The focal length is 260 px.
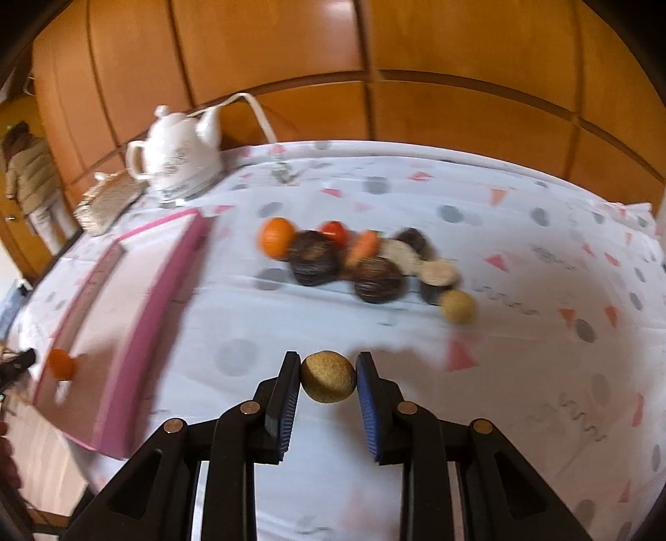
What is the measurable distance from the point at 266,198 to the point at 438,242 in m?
0.218

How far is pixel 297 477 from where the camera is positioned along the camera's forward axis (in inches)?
4.51

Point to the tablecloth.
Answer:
[520, 233]

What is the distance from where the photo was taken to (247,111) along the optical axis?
391 millimetres

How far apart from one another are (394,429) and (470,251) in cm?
21.4

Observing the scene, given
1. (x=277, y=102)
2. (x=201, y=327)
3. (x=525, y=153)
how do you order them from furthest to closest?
(x=277, y=102)
(x=525, y=153)
(x=201, y=327)

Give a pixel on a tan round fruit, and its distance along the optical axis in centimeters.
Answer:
(328, 377), 11.2 centimeters

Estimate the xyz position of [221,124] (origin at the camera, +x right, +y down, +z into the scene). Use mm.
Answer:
(-221, -348, 421)

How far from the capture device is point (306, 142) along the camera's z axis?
1.310ft

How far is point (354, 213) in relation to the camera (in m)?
0.280

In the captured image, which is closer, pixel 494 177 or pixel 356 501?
pixel 356 501

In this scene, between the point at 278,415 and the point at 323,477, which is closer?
the point at 278,415

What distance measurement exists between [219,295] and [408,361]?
16.7cm

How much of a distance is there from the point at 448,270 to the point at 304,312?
0.116 meters

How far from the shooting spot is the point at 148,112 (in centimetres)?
40.8

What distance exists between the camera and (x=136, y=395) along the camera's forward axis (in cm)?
14.3

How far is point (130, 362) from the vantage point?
0.144m

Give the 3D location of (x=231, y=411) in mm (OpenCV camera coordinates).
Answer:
(-31, 39, 73)

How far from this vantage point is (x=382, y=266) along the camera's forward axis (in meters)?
0.192
